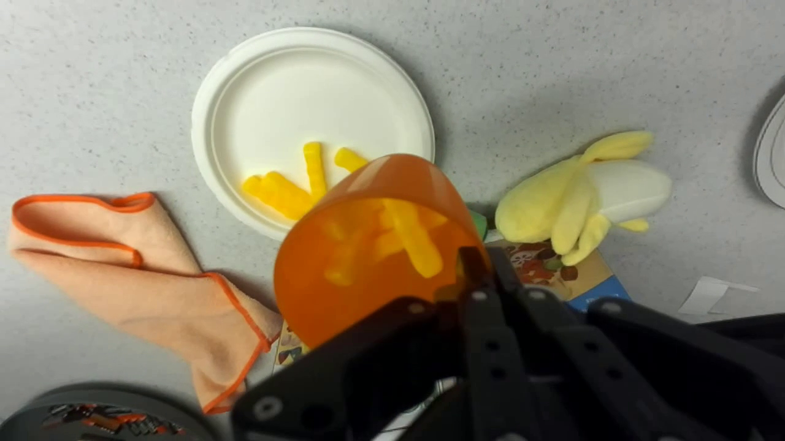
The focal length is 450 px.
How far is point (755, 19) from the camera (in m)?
0.31
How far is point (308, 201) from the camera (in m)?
0.36
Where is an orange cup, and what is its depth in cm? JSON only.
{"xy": [344, 273], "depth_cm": 19.5}
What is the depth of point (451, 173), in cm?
36.7
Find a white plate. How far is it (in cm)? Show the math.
Location: (303, 86)
Edge pixels: (200, 172), (401, 69)
Apparent span = sqrt((401 - 200)**2 + (172 - 69)**2) = 226 px
Actual span ~ 16.8 cm
Distance from the camera = focal length * actual span / apparent span = 450 * 16.8 / 226 = 33.5 cm
